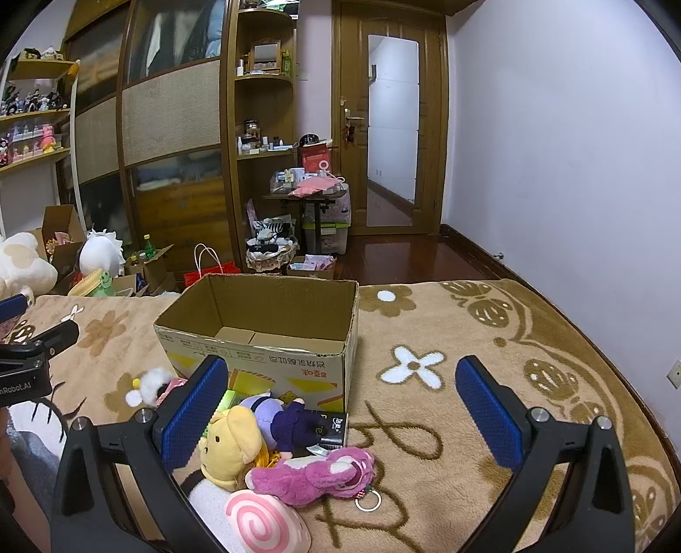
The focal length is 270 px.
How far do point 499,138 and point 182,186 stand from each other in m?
1.935

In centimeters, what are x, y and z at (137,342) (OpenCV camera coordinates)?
(-38.2, 12.2, 39.2)

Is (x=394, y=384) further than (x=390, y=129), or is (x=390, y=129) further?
(x=390, y=129)

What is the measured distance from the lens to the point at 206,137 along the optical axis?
112.2 cm

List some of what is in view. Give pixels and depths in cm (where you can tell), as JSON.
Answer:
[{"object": "yellow plush", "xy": [229, 443], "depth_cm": 18.8}, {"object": "purple doll", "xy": [282, 419], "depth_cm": 23.5}, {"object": "blanket", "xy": [439, 403], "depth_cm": 29.2}, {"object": "pink swirl plush", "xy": [263, 525]}, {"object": "pink bear", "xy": [316, 472], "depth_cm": 18.0}]

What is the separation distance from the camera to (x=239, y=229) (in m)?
1.370

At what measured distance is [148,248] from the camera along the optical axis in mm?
1083

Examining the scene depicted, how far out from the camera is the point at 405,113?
1764 millimetres

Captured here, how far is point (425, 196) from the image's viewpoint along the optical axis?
6.749 ft

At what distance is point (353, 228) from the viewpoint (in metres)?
2.099

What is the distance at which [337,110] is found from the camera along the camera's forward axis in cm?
165.5

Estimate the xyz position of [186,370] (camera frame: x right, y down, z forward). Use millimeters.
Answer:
(-204, 124, 301)

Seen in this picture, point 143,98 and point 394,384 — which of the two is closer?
point 394,384

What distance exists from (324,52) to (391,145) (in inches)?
35.44

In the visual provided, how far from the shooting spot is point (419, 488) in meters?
0.201

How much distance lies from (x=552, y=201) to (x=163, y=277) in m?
1.998

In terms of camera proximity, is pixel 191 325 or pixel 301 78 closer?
pixel 191 325

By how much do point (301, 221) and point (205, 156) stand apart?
72.5 centimetres
